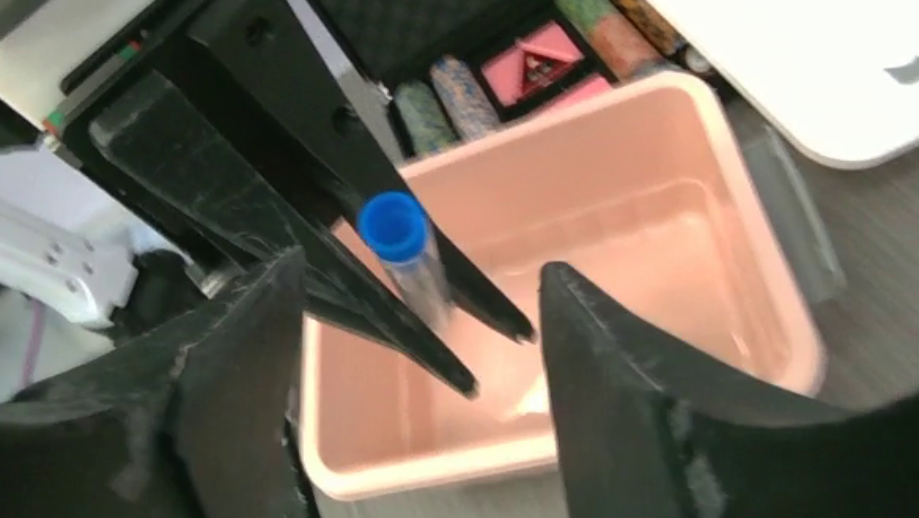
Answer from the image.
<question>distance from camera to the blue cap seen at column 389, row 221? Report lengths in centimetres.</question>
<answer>That's 13.6cm.</answer>
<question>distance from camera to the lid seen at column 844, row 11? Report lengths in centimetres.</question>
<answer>That's 53.1cm.</answer>
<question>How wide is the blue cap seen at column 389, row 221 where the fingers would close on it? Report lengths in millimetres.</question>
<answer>Just about 15mm.</answer>
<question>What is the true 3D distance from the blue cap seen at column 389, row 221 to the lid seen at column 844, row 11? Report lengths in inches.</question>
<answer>roughly 21.1in</answer>
